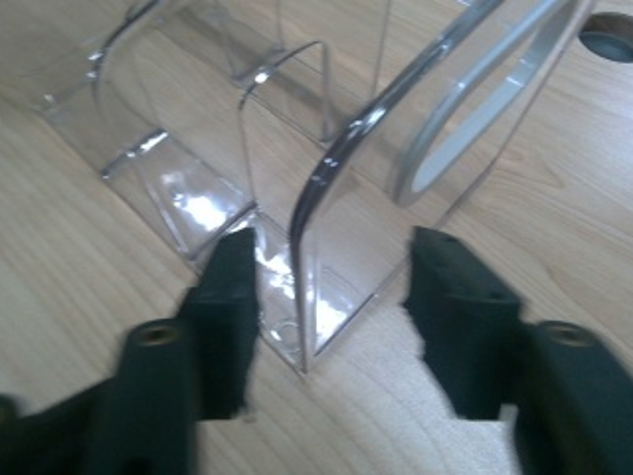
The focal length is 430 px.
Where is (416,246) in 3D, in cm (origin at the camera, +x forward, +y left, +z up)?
(9.5, -2.2, -0.2)

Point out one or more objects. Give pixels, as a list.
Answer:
- curved end wall (315,246)

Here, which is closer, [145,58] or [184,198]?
[184,198]

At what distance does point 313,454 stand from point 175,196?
0.483ft

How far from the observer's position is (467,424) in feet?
0.594

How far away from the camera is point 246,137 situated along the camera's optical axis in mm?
251

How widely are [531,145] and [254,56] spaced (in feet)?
0.593

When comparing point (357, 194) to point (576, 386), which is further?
point (357, 194)

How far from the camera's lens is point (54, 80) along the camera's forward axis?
27.7 cm

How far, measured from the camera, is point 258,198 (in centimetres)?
23.3

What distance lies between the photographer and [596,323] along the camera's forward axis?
0.202 metres

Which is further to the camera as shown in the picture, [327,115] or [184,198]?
[327,115]

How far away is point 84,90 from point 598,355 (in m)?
0.305

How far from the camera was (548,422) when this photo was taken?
0.203ft

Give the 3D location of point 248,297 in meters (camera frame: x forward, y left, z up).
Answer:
(0.078, 0.012, -0.011)

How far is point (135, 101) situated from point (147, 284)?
0.127m

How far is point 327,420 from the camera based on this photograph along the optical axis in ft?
0.596

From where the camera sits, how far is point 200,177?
0.786ft
